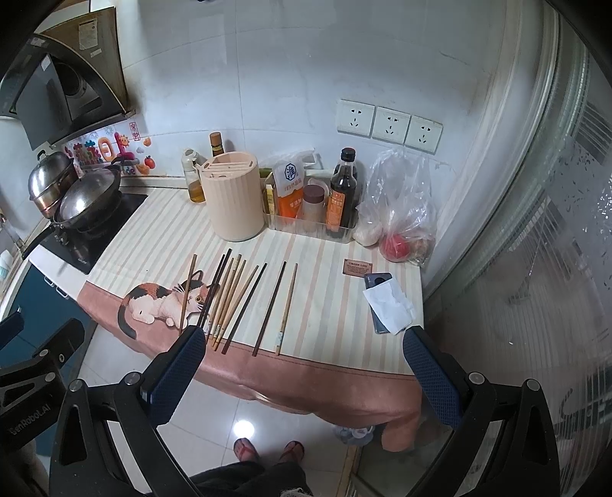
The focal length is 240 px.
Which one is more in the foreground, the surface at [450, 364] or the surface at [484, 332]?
The surface at [450, 364].
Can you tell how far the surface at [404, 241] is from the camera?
54.1 cm.
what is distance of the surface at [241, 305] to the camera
49.6 cm.
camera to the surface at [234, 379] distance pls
40.4 cm.
